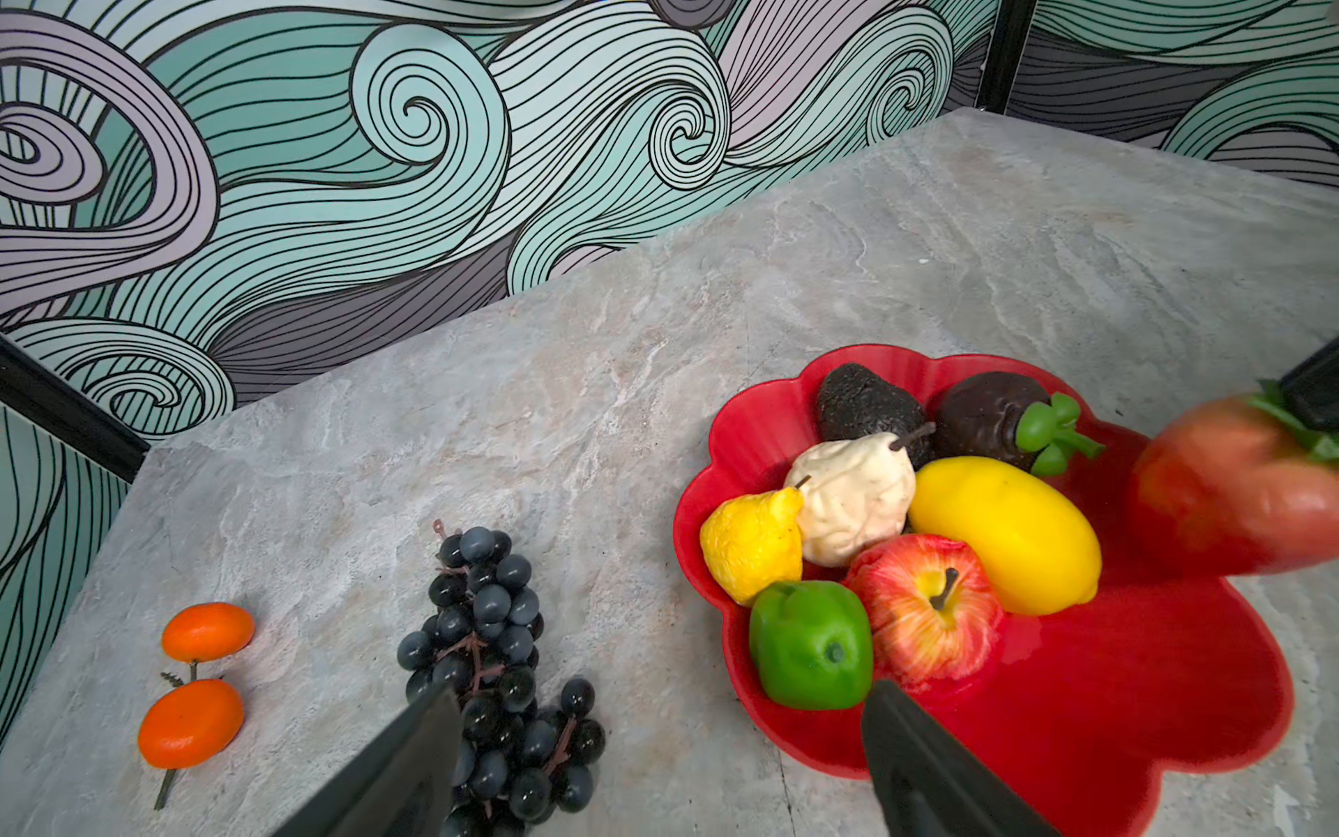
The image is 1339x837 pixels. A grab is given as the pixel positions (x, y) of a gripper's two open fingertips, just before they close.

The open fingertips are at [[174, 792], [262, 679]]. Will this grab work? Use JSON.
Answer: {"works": true}

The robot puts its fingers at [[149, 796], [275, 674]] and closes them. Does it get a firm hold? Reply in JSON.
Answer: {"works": true}

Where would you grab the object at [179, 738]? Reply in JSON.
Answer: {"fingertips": [[172, 796], [255, 670]]}

